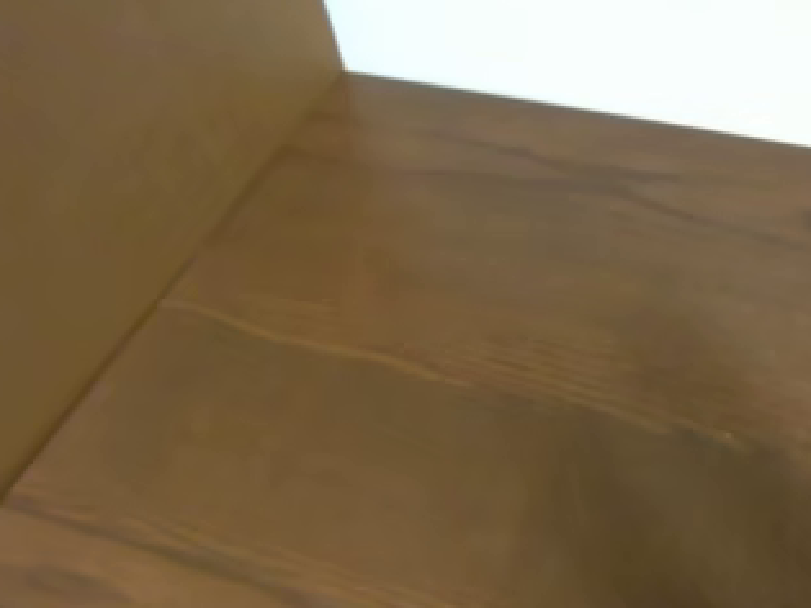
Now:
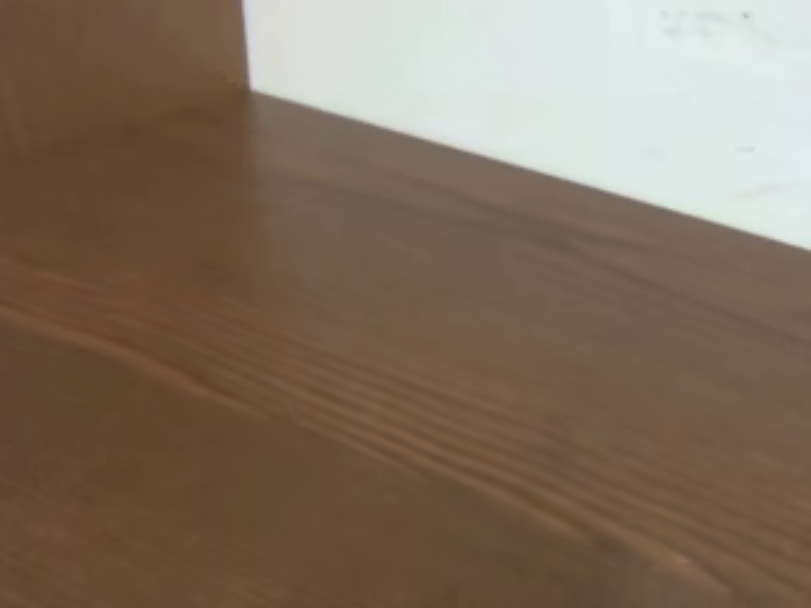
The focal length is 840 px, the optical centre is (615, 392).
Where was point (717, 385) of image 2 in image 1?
[738, 300]
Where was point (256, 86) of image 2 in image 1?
[349, 67]
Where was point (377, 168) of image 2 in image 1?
[466, 139]
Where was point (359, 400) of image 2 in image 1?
[523, 363]
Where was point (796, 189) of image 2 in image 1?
[784, 104]
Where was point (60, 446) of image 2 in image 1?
[380, 431]
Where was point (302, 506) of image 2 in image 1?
[517, 442]
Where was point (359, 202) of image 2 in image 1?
[466, 182]
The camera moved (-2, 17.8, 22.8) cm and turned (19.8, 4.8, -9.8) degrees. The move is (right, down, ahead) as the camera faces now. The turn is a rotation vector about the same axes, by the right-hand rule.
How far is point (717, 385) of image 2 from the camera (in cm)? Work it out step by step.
Same point in image 1: (738, 300)
Lens distortion: small
Corrected for the turn = (738, 300) rotated by (-19.8, -4.8, 9.8) degrees = (657, 610)
Shift in y = 610 - 385 = 225 px
Pixels from centre = 610 - 392 = 218 px
Depth = (focal length × move down - pixels from centre × move ahead) / shift = (840 × 17.8 - 218 × 22.8) / 225 = (14952 - 4970.4) / 225 = 9981.6 / 225 = 44.4 cm
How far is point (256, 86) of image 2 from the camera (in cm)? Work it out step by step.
Same point in image 1: (349, 67)
Lens distortion: small
Corrected for the turn = (349, 67) rotated by (-19.8, -4.8, 9.8) degrees = (326, 323)
Shift in y = 323 - 86 = 237 px
Pixels from centre = 323 - 392 = -69 px
Depth = (focal length × move down - pixels from centre × move ahead) / shift = (840 × 17.8 - (-69) × 22.8) / 237 = (14952 - (-1573.2)) / 237 = 16525.2 / 237 = 69.7 cm
